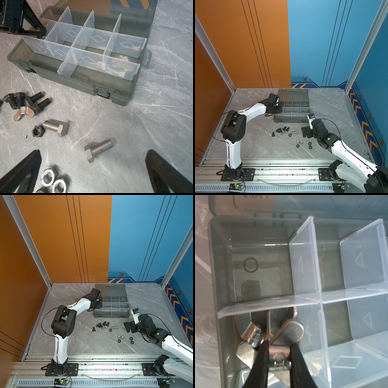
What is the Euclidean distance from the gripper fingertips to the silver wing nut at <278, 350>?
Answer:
12 millimeters.
